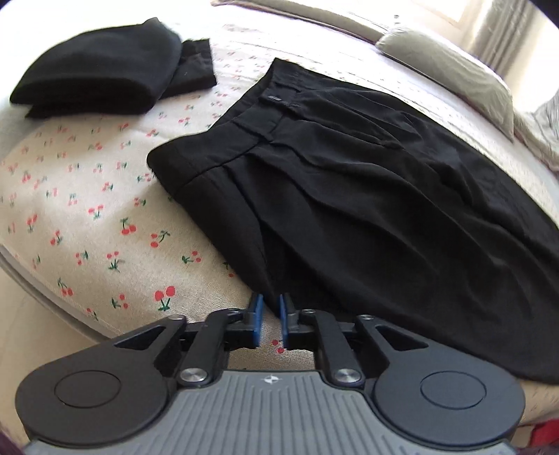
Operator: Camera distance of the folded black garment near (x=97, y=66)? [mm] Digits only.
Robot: 207
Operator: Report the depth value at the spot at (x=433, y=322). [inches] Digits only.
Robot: 6.6
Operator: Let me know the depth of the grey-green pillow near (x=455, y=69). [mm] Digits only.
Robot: 647
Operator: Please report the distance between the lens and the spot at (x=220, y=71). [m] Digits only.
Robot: 0.352
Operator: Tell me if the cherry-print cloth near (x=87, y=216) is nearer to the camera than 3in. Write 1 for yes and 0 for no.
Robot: 0
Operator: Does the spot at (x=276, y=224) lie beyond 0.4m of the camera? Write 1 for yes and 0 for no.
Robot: 0
